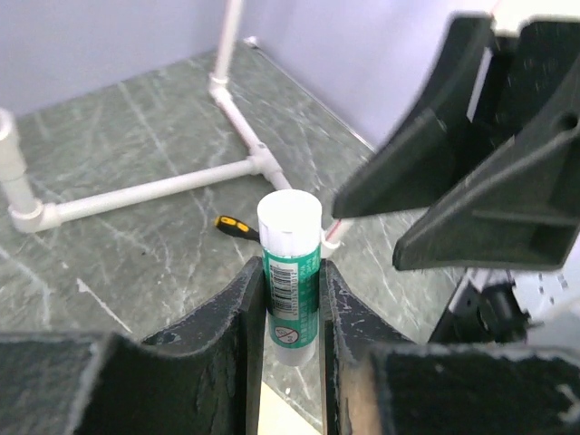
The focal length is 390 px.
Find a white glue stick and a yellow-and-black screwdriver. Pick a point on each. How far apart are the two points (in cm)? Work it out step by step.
White glue stick: pixel (289, 210), depth ≈ 11.4 cm
Yellow-and-black screwdriver: pixel (228, 224), depth ≈ 59.9 cm
Offset in the image plane ≈ 12.0 cm
Depth offset = 59.9 - 11.4 = 48.5 cm
Straight-line distance = sqrt(offset in the image plane^2 + depth offset^2) = sqrt(12.0^2 + 48.5^2) = 50.0 cm
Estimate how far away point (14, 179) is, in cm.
41.8
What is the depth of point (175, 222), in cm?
59.3
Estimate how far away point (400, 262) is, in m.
0.147
